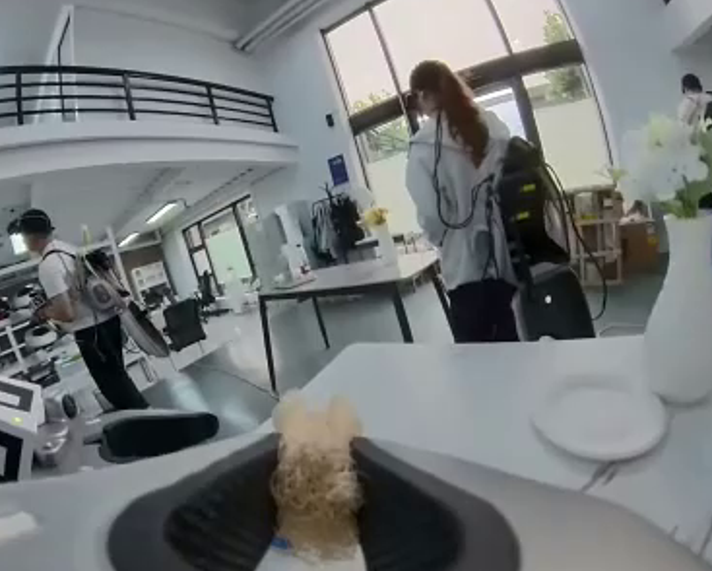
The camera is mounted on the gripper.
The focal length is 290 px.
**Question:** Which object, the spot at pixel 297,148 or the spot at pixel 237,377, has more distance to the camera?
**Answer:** spot at pixel 297,148

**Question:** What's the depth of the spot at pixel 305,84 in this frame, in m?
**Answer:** 4.25

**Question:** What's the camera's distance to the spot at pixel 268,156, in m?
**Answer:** 4.22

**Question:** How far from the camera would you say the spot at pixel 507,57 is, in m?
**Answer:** 3.17

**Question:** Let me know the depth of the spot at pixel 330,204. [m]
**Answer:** 4.40

